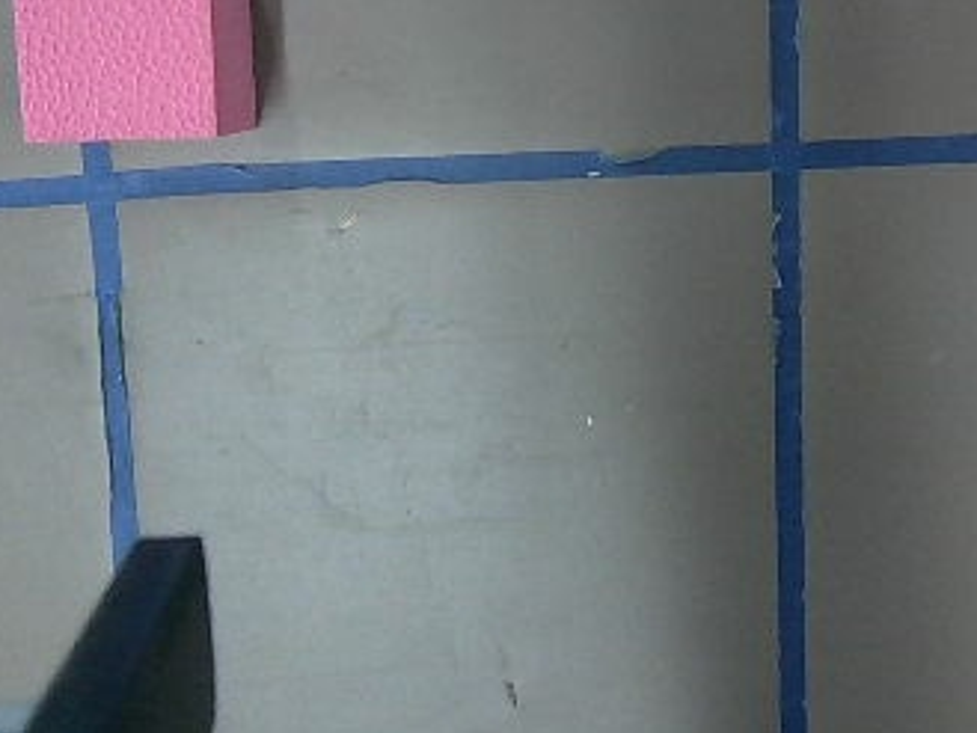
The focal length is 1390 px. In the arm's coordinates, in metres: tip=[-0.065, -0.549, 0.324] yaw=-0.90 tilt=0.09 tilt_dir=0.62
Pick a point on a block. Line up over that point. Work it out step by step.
Block: pixel (129, 31)
Spot straight below the gripper: (578, 220)
Offset right in the image ~ -0.134 m
Offset up in the image ~ 0.067 m
Image right, in the arm's axes = (cos(yaw), sin(yaw)) = (cos(-0.90), sin(-0.90)) = (0.622, -0.783)
Image up, in the arm's axes = (-sin(yaw), cos(yaw)) = (0.783, 0.622)
Move = offset right * image right + offset up * image up = -0.134 * (0.622, -0.783) + 0.067 * (0.783, 0.622) = (-0.031, 0.147) m
Goal = tip + move = (-0.065, -0.549) + (-0.031, 0.147) = (-0.096, -0.402) m
Length of the move = sqrt((-0.031)**2 + 0.147**2) = 0.150 m
Lined up before the move (within 0.02 m)? 0.150 >= 0.02, so no
